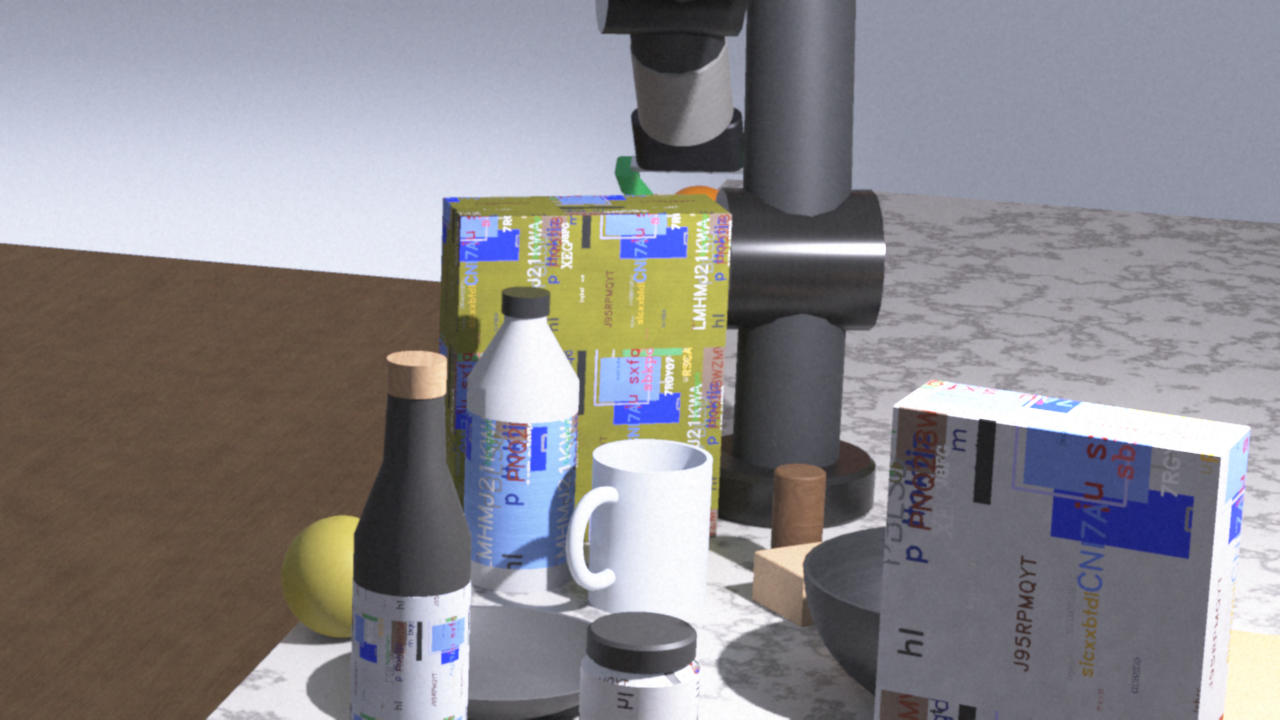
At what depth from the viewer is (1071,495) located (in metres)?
1.559

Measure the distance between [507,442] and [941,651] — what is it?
0.443 metres

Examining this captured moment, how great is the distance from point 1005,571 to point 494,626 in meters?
0.400

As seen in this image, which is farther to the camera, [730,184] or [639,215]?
[730,184]

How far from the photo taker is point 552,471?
78.03 inches

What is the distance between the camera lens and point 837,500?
2141 mm

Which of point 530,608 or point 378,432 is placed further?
point 378,432

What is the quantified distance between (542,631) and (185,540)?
119.82 inches

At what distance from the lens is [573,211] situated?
205.0 centimetres

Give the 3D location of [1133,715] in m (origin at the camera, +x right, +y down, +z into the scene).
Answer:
(0.239, 0.172, 1.571)

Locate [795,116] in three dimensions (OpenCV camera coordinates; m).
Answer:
(0.101, -0.158, 2.109)

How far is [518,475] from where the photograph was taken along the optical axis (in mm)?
1976

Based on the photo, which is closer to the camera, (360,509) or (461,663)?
(461,663)

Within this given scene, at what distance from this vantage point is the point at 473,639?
187.2cm

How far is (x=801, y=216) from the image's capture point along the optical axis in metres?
2.114

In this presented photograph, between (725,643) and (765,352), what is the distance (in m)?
0.280

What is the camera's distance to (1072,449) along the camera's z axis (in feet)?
5.097
